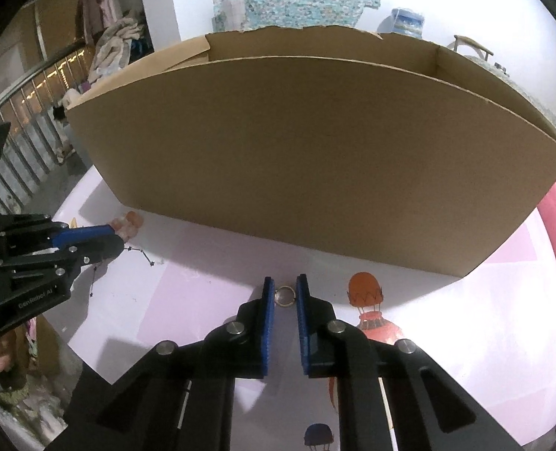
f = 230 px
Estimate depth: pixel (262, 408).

Looks like 9.0 cm.

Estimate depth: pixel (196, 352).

Looks like 6.8 cm.

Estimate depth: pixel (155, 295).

Looks like 13.2 cm.

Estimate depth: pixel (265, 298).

Looks like 10.0 cm.

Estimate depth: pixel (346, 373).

Looks like 5.4 cm.

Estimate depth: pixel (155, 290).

Looks like 13.4 cm.

